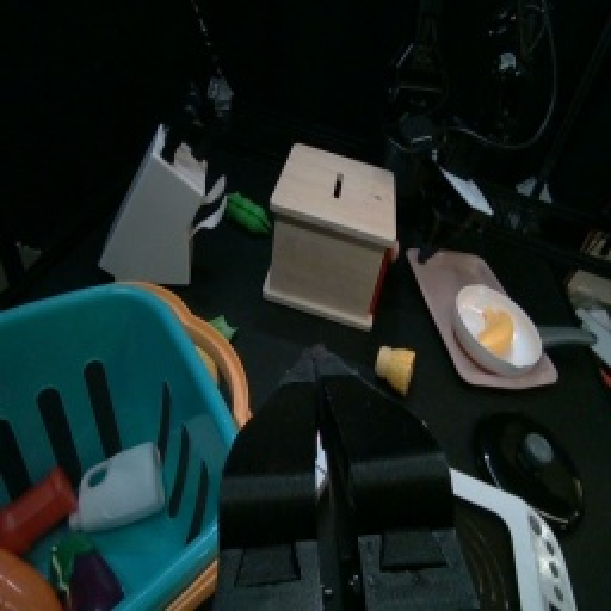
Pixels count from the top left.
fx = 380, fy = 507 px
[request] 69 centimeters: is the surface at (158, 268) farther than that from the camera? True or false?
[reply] False
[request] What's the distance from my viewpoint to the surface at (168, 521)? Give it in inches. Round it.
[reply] Its depth is about 13 inches.
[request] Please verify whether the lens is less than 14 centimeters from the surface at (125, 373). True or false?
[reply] False
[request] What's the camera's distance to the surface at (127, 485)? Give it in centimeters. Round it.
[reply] I'd say 31 centimeters.
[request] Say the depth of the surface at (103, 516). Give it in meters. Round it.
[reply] Close to 0.30 meters.
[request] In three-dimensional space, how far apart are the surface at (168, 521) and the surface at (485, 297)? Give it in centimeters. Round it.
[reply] Roughly 50 centimeters.
